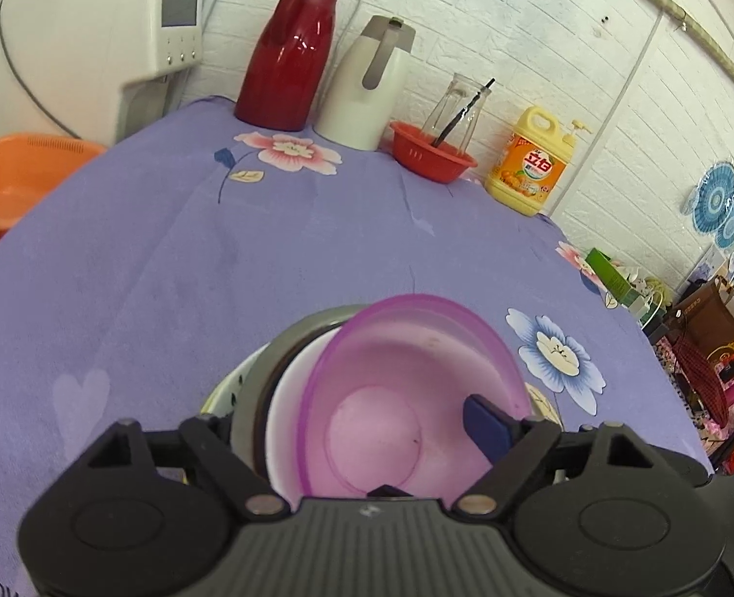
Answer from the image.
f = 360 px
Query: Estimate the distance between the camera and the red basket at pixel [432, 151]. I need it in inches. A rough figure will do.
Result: Roughly 23 inches.
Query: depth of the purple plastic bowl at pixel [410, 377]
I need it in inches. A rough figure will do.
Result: Roughly 6 inches.
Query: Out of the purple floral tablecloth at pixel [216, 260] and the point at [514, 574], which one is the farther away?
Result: The purple floral tablecloth at pixel [216, 260].
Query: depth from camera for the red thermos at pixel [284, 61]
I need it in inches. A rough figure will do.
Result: Roughly 19 inches.
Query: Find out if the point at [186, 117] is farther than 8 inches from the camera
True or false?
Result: True.
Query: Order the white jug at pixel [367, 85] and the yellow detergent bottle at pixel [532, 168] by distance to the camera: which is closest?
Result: The white jug.
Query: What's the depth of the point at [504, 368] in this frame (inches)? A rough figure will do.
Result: Roughly 5 inches.
